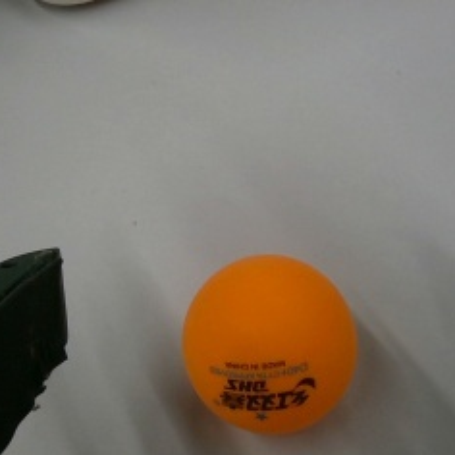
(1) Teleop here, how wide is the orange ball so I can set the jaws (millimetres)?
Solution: 37 mm
